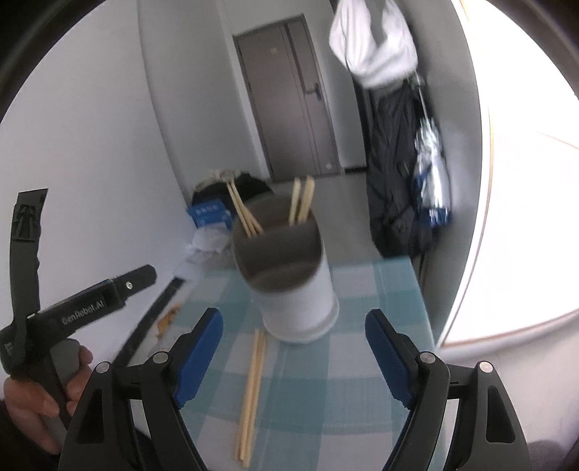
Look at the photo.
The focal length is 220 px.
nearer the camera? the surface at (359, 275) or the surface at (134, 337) The surface at (359, 275).
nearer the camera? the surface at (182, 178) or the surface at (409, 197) The surface at (409, 197).
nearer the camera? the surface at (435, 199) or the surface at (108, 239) The surface at (435, 199).
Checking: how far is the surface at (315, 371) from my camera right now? 24.9 cm.
